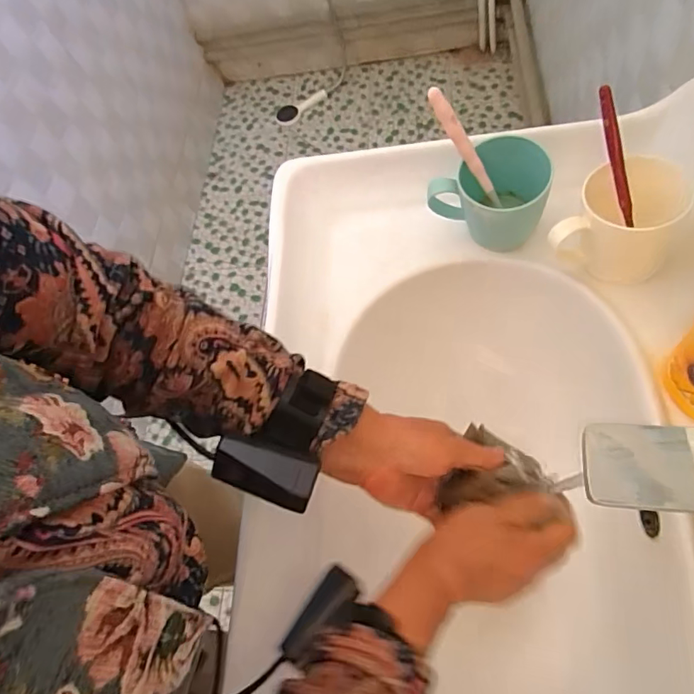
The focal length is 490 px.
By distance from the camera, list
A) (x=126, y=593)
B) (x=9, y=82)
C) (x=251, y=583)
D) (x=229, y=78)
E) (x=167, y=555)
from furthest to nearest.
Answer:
(x=229, y=78), (x=9, y=82), (x=251, y=583), (x=167, y=555), (x=126, y=593)

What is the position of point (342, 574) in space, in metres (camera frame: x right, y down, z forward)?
(-0.002, 0.169, 0.377)

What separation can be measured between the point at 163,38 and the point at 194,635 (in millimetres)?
1981

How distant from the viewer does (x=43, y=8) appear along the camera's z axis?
45.28 inches

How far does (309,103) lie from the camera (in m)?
1.962

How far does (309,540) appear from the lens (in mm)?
495

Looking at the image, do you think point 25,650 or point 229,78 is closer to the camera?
point 25,650

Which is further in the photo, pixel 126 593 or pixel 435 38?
pixel 435 38

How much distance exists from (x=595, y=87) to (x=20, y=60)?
50.55 inches

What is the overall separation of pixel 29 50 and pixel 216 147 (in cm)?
86.4

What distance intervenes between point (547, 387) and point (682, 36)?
48.0cm

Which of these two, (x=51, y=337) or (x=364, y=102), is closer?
(x=51, y=337)

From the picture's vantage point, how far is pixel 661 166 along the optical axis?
1.371 ft

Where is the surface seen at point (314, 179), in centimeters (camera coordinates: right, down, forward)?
(-3.7, -20.1, 58.1)

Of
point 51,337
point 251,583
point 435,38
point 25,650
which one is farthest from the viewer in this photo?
point 435,38

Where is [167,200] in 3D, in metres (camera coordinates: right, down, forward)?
(-0.580, -0.481, 1.620)

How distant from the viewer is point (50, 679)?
0.175 meters

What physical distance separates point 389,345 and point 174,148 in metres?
1.372

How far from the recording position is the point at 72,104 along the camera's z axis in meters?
1.269

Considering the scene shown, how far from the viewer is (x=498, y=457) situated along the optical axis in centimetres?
39.8

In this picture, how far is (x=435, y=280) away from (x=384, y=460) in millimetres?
249

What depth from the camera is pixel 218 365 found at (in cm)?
33.2

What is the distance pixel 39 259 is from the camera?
0.263m
